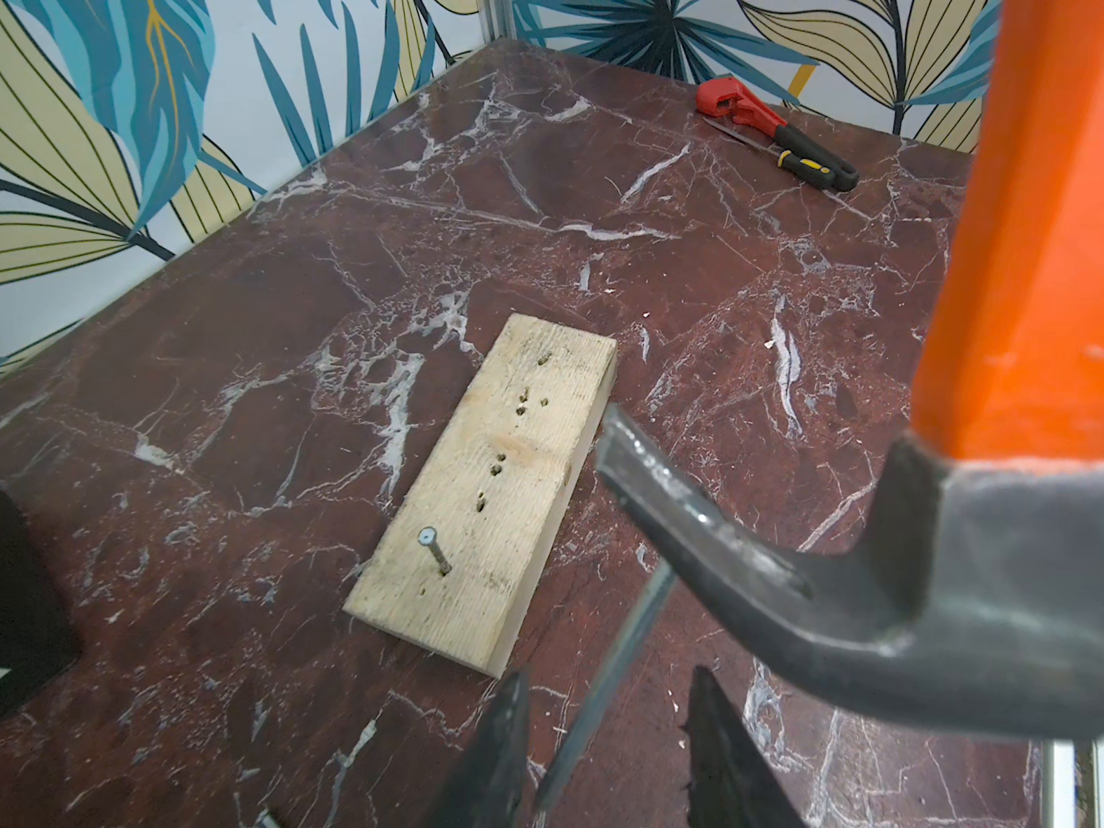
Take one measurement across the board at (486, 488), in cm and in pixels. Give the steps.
Physical size ≈ 19.9 cm
Endpoints: (420, 645), (556, 324)
Apparent size = sqrt((556 - 420)^2 + (645 - 324)^2) = 349 px
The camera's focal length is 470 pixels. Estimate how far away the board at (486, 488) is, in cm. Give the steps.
Distance from the camera = focal length * physical size / apparent size = 470 * 19.9 / 349 = 26.8 cm
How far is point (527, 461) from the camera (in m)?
0.276
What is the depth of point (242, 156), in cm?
48.4
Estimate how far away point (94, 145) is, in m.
0.388
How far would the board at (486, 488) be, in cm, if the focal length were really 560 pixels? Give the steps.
Distance from the camera = focal length * physical size / apparent size = 560 * 19.9 / 349 = 31.9 cm
